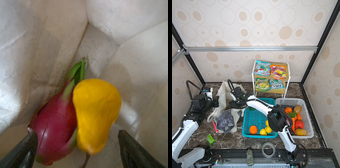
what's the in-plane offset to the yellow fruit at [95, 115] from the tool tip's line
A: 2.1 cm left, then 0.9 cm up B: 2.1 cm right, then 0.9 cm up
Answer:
B
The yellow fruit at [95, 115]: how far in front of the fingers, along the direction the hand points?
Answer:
1.6 cm
